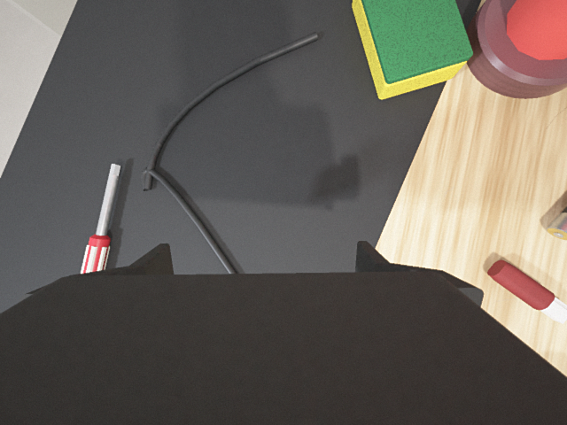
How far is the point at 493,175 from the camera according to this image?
18.4cm

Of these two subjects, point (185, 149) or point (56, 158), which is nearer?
point (185, 149)

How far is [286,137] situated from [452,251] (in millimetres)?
161

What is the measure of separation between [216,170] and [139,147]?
0.271ft

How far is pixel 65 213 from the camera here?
23.8 cm

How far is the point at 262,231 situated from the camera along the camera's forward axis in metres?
0.21

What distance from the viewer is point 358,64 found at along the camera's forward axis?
20.5 cm

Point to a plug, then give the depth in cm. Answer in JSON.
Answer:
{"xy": [528, 289], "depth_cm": 16.5}

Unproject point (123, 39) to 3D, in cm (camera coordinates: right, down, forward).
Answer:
(-16.1, -17.4, 24.2)

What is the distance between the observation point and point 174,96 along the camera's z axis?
22.9cm

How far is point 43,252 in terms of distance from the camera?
23.9 cm

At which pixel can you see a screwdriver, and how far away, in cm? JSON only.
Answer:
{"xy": [101, 238], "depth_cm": 21.6}

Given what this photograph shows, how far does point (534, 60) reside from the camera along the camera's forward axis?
16.7 cm

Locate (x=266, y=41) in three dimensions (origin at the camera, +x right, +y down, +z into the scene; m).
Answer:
(-0.016, -0.156, 0.219)

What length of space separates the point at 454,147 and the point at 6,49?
2113 mm

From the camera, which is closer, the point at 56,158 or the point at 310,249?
the point at 310,249

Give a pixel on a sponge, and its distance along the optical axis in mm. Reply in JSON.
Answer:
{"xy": [411, 42], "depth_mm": 172}

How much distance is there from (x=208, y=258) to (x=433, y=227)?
0.19m

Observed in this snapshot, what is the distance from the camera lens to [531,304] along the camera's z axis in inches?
6.58

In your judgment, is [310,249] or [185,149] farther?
[185,149]
